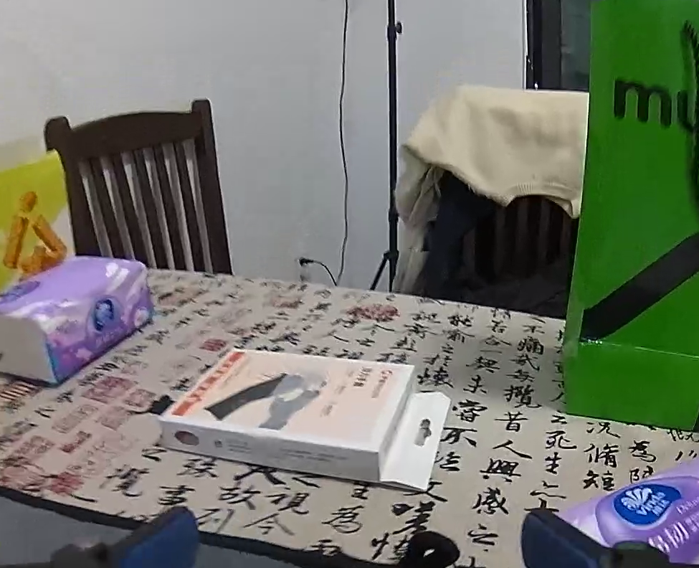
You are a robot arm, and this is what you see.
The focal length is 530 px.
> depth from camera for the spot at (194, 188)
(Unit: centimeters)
111.5 cm.
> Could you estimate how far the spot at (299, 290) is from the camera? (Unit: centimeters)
Close to 54.5 cm.
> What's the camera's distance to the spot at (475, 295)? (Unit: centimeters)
Its depth is about 119.7 cm.
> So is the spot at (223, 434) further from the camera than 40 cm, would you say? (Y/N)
N
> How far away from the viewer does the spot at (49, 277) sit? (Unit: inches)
16.0 in, roughly.
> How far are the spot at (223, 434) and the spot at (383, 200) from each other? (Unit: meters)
Approximately 1.408 m.
